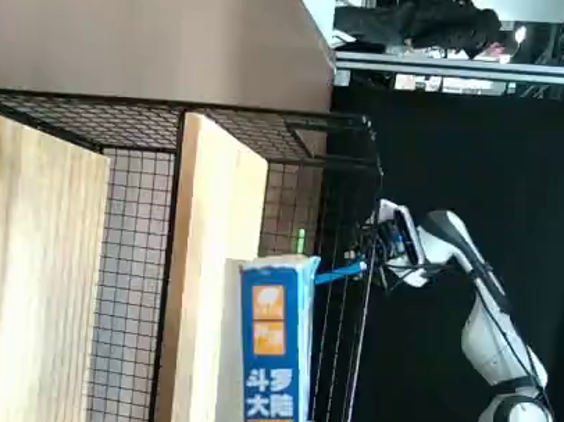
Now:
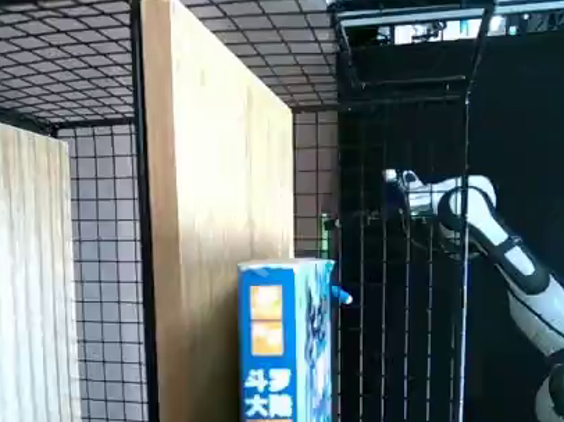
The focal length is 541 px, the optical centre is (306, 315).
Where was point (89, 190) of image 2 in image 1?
[120, 194]
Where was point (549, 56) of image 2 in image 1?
[517, 119]
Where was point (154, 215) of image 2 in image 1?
[177, 225]
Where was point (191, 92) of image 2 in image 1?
[205, 162]
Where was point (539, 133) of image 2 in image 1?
[501, 185]
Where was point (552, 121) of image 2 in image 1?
[513, 176]
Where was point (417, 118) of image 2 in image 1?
[397, 156]
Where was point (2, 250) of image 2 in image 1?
[60, 228]
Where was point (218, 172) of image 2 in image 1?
[214, 204]
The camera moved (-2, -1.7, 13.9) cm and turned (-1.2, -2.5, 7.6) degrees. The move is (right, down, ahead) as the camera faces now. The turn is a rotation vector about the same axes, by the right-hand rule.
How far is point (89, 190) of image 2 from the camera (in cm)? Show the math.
Match in image 1: (120, 194)
Lens distortion: small
Without the rotation = (120, 194) rotated by (1.2, 2.5, -7.6) degrees = (130, 208)
Shift in x = 130 - 89 = 41 px
Pixels from centre = 130 - 306 = -176 px
Depth = (focal length · move right - pixels from centre · move ahead) / shift = (541 · (-2) - (-176) · 13.9) / 41 = (-1082 - (-2446.4)) / 41 = 1364.4 / 41 = 33.3 cm
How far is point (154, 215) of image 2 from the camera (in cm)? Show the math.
Match in image 1: (177, 225)
Lens distortion: small
Without the rotation = (177, 225) rotated by (1.2, 2.5, -7.6) degrees = (190, 231)
Shift in x = 190 - 154 = 36 px
Pixels from centre = 190 - 306 = -116 px
Depth = (focal length · move right - pixels from centre · move ahead) / shift = (541 · (-2) - (-116) · 13.9) / 36 = (-1082 - (-1612.4)) / 36 = 530.4 / 36 = 14.7 cm
